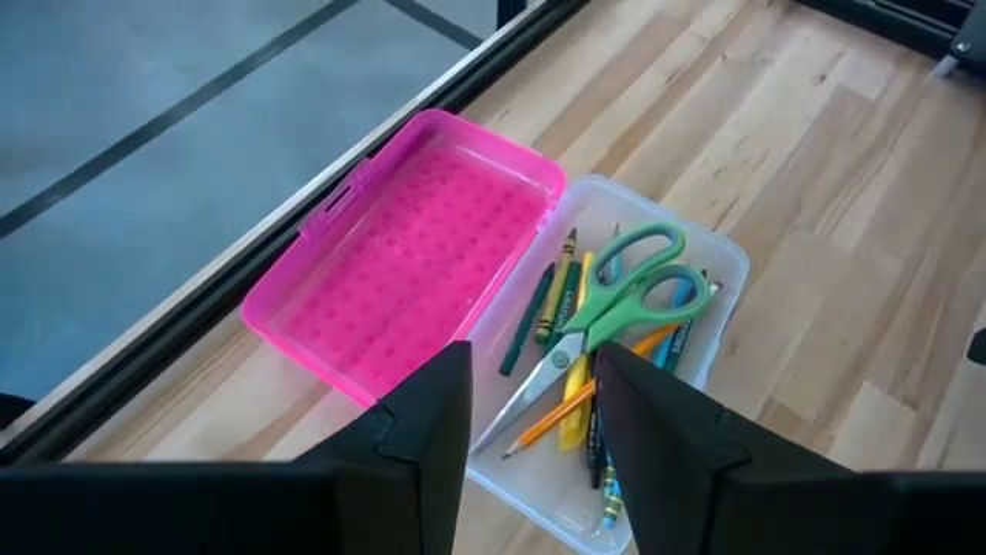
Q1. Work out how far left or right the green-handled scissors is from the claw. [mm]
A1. Just about 62 millimetres to the right.

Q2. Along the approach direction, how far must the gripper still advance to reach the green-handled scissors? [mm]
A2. The green-handled scissors is 198 millimetres ahead.

